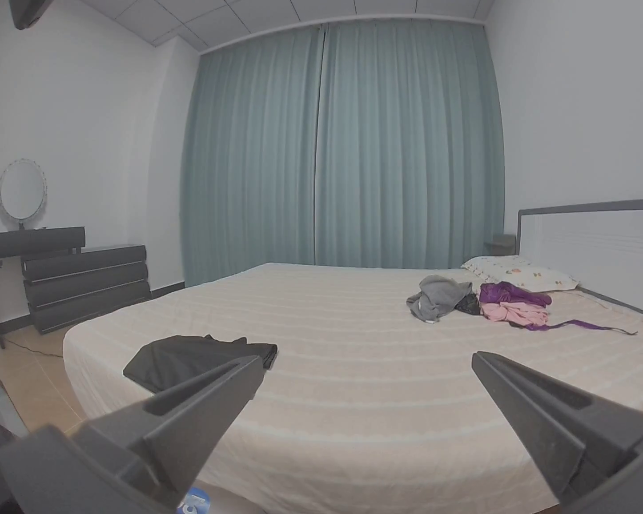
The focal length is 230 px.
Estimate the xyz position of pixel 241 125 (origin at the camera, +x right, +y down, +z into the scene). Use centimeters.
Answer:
(-86.8, -132.4, 215.1)

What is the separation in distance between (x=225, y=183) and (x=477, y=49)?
2.885 meters

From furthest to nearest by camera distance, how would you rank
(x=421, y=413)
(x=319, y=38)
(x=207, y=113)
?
(x=207, y=113) → (x=319, y=38) → (x=421, y=413)

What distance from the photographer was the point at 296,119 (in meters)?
1.973

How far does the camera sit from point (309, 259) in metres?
2.121

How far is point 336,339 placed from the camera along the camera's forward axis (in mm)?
622

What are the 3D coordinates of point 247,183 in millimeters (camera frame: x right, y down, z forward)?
(-742, -715, 2208)

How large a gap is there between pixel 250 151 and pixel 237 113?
0.493 metres

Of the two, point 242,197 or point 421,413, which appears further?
point 242,197

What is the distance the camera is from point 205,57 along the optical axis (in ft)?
7.218

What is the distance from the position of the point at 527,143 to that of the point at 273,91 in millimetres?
2332

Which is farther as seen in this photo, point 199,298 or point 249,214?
point 249,214

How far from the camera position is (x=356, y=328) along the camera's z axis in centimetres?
69.0

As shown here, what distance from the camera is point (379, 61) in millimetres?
1682

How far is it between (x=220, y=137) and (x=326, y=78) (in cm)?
125.7

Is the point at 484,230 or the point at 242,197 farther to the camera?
the point at 242,197

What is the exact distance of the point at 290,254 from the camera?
85.46 inches

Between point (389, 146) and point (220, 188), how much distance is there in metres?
1.730

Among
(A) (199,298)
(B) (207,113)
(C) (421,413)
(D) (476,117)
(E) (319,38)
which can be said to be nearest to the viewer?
(C) (421,413)

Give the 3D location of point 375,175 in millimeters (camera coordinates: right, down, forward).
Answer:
(452, -692, 1850)

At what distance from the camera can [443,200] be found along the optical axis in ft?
5.658

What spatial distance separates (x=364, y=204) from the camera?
1.915 meters

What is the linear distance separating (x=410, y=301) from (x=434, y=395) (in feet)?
1.699
